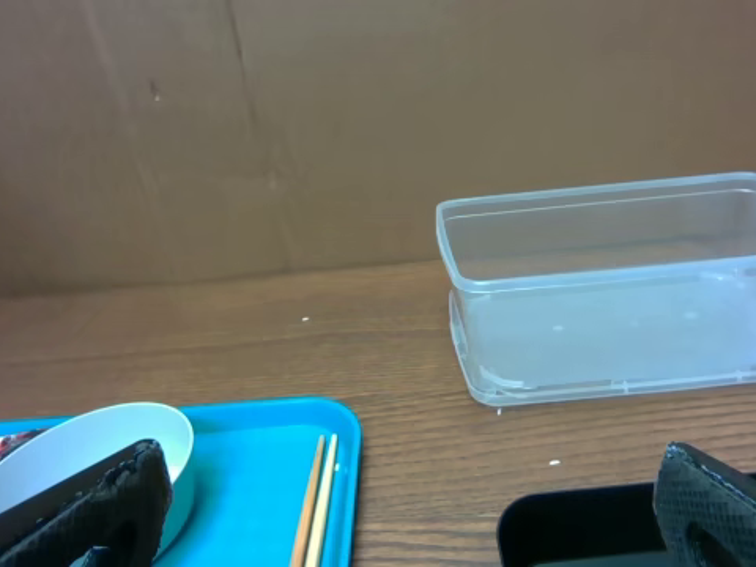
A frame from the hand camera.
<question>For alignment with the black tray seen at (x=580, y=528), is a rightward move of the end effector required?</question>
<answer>yes</answer>
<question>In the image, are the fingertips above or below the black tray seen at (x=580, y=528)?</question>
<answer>above</answer>
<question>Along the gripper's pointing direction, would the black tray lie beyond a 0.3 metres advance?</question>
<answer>no</answer>
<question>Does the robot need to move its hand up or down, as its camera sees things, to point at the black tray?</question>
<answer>down</answer>
